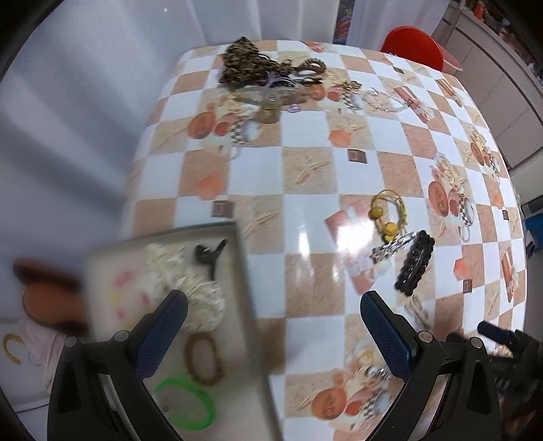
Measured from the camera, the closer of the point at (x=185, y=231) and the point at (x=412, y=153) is the point at (x=185, y=231).
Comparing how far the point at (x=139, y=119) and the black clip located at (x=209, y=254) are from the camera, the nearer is the black clip located at (x=209, y=254).
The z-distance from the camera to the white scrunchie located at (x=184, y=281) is 18 cm.
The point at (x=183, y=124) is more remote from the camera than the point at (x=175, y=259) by 8 cm.
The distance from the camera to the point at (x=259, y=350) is 19 cm.
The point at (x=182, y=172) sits 24 cm from the camera.
